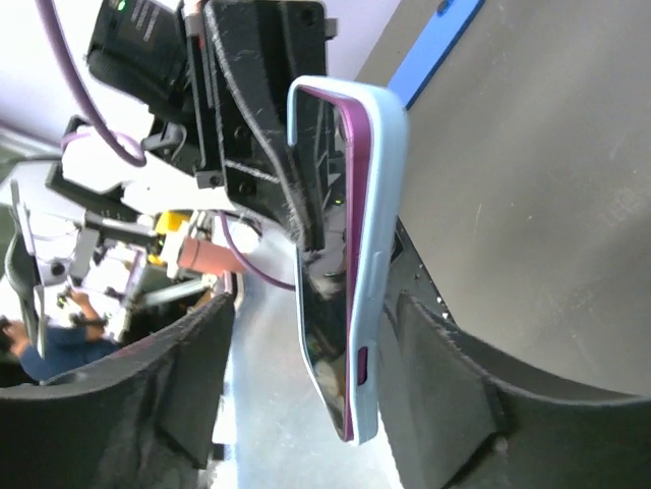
Input: gripper has to go right for the light blue case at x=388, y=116?
[A] No
[B] Yes
Output: B
Input: Camera-to-phone at x=333, y=356 range?
[A] 29 inches
[B] 7 inches
[C] 60 inches
[D] 14 inches
Output: B
